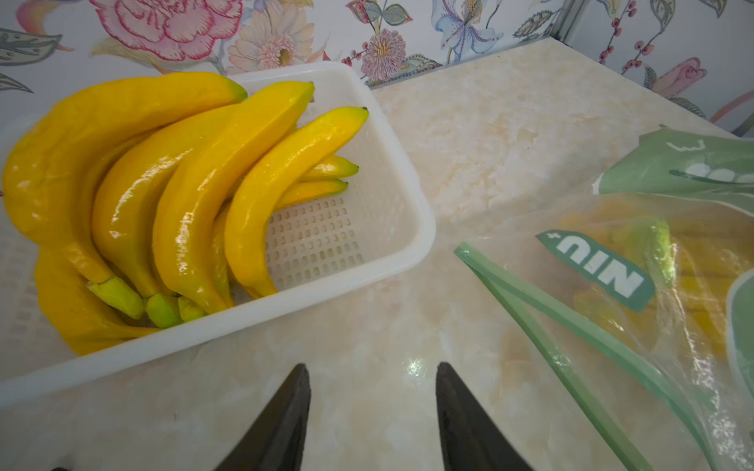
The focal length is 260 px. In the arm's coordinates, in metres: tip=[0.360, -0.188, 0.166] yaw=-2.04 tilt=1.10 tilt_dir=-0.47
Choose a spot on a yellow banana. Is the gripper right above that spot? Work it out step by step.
Yellow banana: at (61, 157)
Where the gripper would land: (372, 409)
Gap right in the image ~ -0.196 m
Gap up in the image ~ 0.116 m
Image right, in the arm's axes = (cos(yaw), sin(yaw)) = (cos(-2.04), sin(-2.04)) = (-0.452, -0.892)
Image up, in the arm's axes = (-sin(yaw), cos(yaw)) = (0.892, -0.452)
Move = gap right * image right + gap up * image up = -0.196 * (-0.452, -0.892) + 0.116 * (0.892, -0.452) = (0.192, 0.122) m
Goal = tip + move = (0.360, -0.188) + (0.192, 0.122) = (0.552, -0.066) m
Distance to move = sqrt(0.192**2 + 0.122**2) = 0.227 m
Lined up (within 0.02 m)? 0.227 >= 0.02, so no
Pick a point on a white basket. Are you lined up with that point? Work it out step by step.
White basket: at (341, 241)
Where the gripper would land: (372, 409)
Gap right in the image ~ -0.036 m
Gap up in the image ~ 0.150 m
Image right, in the arm's axes = (cos(yaw), sin(yaw)) = (cos(-2.04), sin(-2.04)) = (-0.452, -0.892)
Image up, in the arm's axes = (-sin(yaw), cos(yaw)) = (0.892, -0.452)
Move = gap right * image right + gap up * image up = -0.036 * (-0.452, -0.892) + 0.150 * (0.892, -0.452) = (0.150, -0.036) m
Goal = tip + move = (0.360, -0.188) + (0.150, -0.036) = (0.510, -0.224) m
Distance to move = sqrt(0.150**2 + (-0.036)**2) = 0.154 m
Lined up (within 0.02 m)? 0.154 >= 0.02, so no
